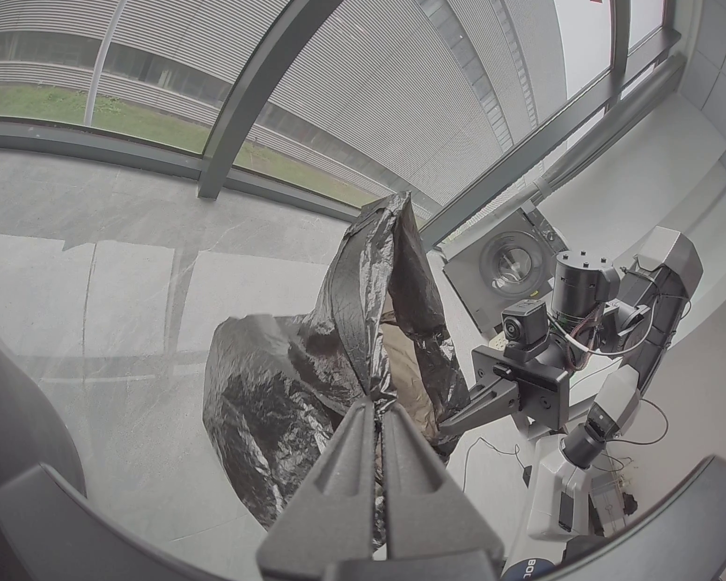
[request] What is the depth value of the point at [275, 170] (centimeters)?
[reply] Roughly 86.4 cm
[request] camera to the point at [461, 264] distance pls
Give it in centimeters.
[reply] Roughly 169.0 cm
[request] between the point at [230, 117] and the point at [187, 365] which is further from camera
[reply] The point at [230, 117]
